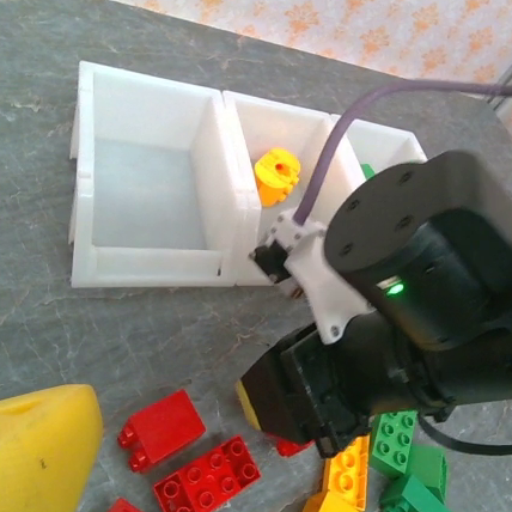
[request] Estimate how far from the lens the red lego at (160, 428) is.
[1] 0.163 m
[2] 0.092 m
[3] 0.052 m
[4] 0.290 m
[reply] 4
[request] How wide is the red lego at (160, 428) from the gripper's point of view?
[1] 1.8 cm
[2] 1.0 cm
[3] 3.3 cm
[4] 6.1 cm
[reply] 3
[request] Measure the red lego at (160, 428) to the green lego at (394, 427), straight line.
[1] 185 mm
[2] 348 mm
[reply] 1
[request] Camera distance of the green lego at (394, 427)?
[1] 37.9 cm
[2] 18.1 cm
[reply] 1
